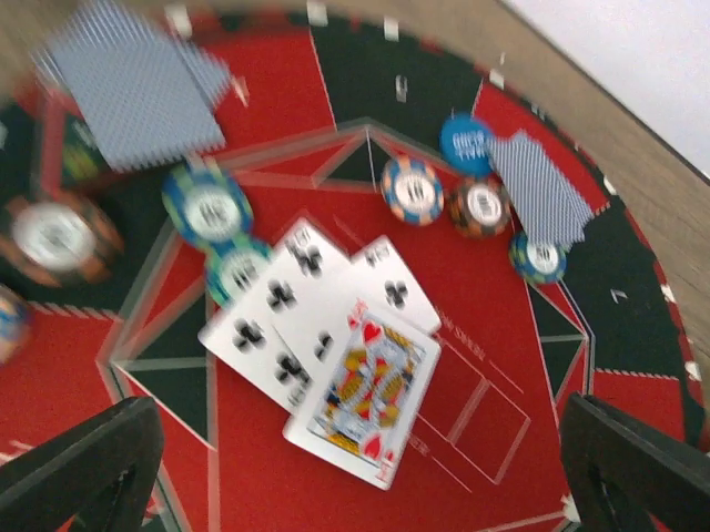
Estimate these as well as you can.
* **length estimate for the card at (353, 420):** 3.3in
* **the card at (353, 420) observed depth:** 8.8in
